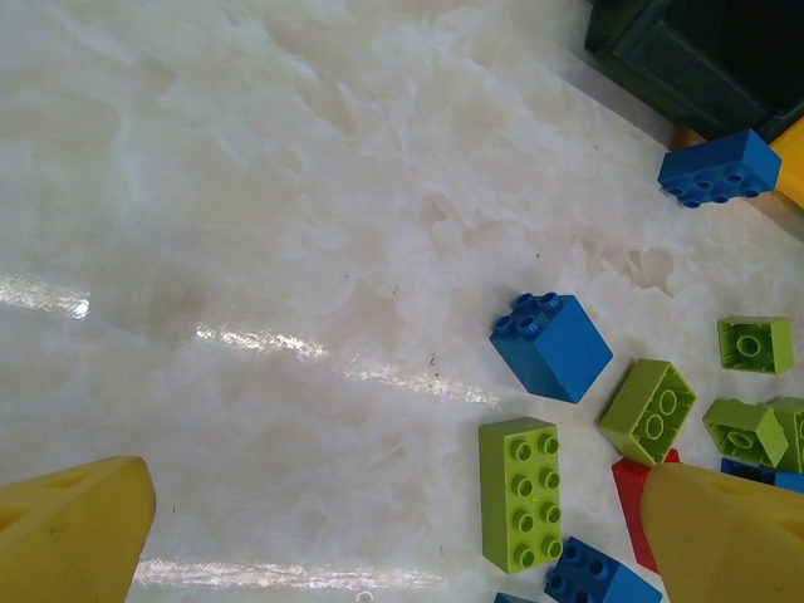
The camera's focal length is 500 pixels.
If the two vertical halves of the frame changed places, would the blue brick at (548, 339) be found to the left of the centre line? Yes.
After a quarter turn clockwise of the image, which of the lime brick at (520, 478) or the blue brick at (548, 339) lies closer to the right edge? The blue brick.
